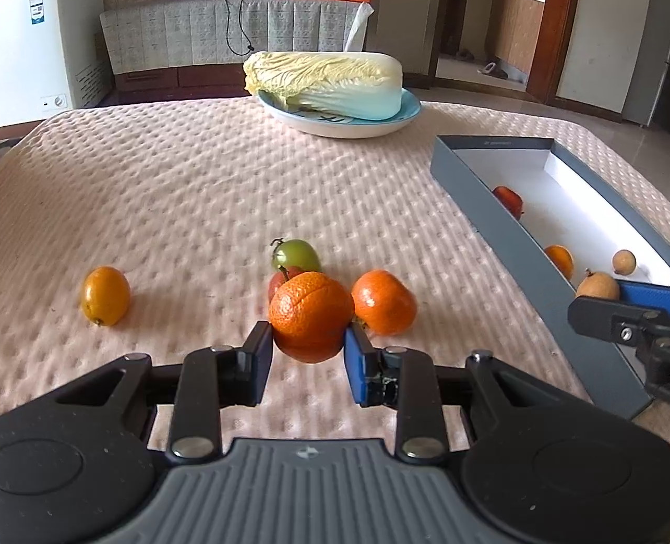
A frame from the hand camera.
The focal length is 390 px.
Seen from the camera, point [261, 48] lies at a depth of 5 ft.
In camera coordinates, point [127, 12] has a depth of 4 ft.
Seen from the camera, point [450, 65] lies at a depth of 9 ft.
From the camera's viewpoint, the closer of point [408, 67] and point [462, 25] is point [408, 67].
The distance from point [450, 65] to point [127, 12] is 8 ft.
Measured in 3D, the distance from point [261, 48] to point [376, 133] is 5 ft.
